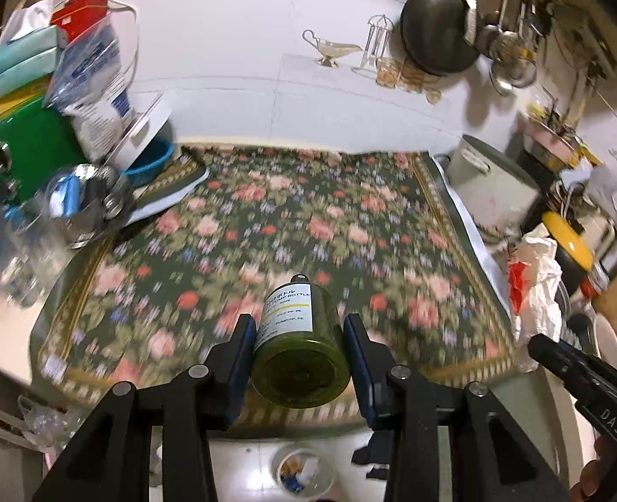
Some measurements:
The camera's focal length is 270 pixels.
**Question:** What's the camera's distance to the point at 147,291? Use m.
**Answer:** Its depth is about 0.297 m.

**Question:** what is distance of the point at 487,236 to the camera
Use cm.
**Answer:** It's roughly 51.2 cm from the lens.

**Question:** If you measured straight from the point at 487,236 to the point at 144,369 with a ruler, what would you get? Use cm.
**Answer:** My estimate is 67.5 cm.

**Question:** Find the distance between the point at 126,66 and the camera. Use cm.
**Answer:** Roughly 36.2 cm.

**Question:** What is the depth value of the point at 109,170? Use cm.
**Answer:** Estimated at 36.1 cm.

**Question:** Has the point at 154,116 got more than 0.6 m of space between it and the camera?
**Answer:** no

